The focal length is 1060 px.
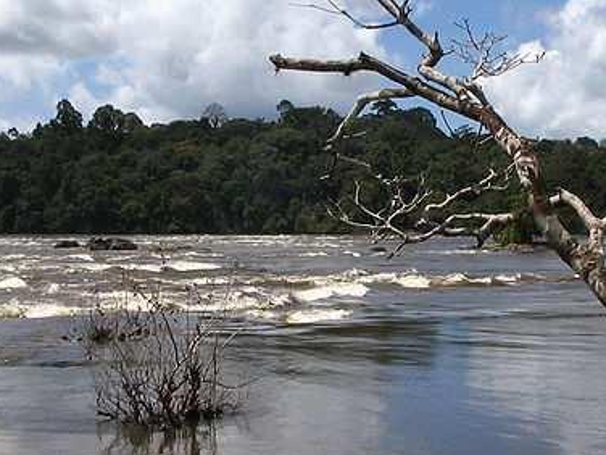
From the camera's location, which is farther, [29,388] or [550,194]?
[29,388]

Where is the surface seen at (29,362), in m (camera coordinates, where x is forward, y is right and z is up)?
(17.83, -4.52, -2.23)

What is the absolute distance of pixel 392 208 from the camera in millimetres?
5679

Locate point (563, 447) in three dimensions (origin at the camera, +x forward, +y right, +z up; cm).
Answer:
(1127, 280, -236)

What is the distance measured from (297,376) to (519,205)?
1084cm

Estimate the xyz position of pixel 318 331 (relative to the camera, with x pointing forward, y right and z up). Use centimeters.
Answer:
(2274, 34, -223)

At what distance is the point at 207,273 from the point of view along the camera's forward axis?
42578 millimetres

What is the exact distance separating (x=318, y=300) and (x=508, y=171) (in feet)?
86.2

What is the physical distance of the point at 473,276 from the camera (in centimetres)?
4357

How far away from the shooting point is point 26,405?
13.8m

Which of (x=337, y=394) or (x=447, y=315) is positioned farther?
(x=447, y=315)

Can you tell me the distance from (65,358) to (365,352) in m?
5.26

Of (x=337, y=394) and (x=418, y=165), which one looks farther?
(x=337, y=394)

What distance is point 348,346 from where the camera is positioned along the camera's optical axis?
2019 centimetres

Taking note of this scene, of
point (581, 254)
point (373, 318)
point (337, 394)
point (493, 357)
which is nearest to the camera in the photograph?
point (581, 254)

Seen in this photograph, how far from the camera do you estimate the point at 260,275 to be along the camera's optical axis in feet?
139

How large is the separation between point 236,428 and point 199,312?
45.6 feet

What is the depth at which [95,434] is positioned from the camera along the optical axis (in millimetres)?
11863

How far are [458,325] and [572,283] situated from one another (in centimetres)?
1765

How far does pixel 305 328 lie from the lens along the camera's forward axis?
2337 cm

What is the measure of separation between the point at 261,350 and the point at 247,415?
6.19 metres

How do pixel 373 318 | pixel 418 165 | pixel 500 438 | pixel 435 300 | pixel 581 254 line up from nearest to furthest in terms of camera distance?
pixel 581 254
pixel 418 165
pixel 500 438
pixel 373 318
pixel 435 300

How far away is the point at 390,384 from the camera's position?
51.0 ft
